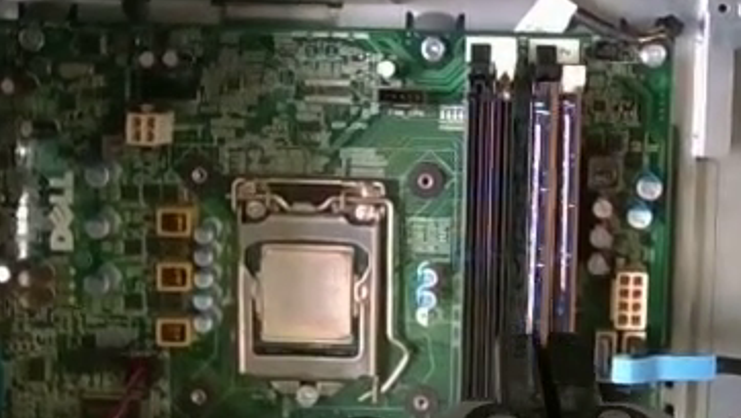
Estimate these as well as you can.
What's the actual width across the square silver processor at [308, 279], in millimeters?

That'd be about 30 millimeters.

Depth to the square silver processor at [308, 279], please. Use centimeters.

It's about 26.5 centimeters away.

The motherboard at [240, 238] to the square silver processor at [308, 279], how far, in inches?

The distance is about 1.0 inches.

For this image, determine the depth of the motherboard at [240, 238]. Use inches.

Roughly 10.4 inches.

